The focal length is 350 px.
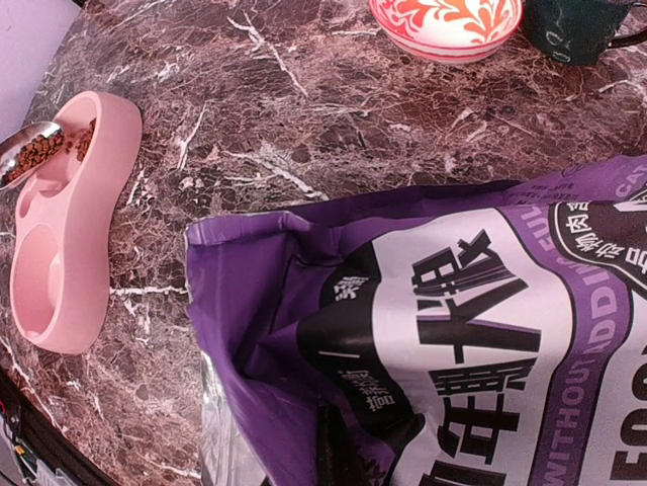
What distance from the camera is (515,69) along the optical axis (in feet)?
0.75

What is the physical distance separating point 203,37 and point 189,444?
0.42m

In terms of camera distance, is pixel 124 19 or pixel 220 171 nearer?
pixel 220 171

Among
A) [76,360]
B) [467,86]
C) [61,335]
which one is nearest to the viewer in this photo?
[467,86]

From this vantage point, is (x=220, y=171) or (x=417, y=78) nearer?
(x=417, y=78)

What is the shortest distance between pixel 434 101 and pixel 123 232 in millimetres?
311

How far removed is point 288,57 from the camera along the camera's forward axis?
0.29m

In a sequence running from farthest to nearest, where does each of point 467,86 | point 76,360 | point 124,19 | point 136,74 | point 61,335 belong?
point 124,19 → point 136,74 → point 76,360 → point 61,335 → point 467,86

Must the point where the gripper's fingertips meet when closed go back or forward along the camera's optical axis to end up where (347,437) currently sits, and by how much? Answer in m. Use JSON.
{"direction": "back", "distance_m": 0.020}

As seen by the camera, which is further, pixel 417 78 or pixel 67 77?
pixel 67 77

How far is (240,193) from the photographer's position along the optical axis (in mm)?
279

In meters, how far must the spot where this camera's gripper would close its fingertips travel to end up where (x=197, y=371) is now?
0.20

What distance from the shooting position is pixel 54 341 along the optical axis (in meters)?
0.28

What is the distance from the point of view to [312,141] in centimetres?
26.8

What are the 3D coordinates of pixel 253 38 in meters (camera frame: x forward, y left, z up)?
(0.311, 0.063, 0.210)

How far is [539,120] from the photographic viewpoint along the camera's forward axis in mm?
216

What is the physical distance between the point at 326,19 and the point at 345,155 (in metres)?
0.15

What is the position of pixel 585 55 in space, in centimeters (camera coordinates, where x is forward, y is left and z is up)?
(19.1, -21.9, 15.2)

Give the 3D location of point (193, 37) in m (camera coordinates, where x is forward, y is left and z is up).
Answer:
(0.341, 0.141, 0.241)

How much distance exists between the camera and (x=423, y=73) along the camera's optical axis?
25.0 centimetres

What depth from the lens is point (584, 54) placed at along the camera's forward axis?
191mm

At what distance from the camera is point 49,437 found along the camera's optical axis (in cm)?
31.3

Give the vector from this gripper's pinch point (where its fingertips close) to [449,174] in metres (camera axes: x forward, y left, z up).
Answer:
(0.138, -0.096, 0.101)

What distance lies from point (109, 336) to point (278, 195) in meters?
0.22

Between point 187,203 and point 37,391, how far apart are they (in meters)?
0.35

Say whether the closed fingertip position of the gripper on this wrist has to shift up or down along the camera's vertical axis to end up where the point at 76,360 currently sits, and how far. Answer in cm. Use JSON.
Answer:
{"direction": "down", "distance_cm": 8.0}

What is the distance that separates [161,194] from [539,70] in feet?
1.17
